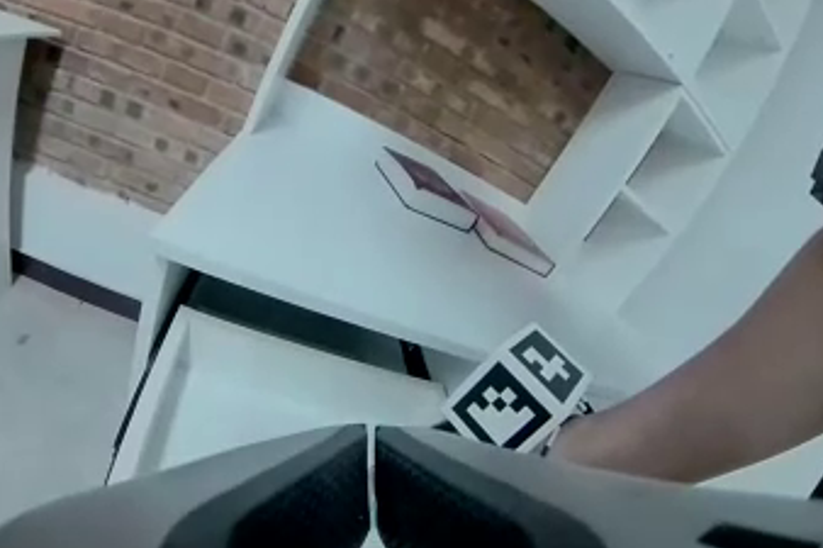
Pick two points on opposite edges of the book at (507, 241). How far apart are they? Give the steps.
True size ≈ 24.2 cm
Edges: (466, 199), (543, 277)
Size in the image = √((543 − 466)² + (277 − 199)²) = 110 px
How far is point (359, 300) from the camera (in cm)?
33.5
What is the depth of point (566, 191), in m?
0.833
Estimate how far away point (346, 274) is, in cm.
36.5
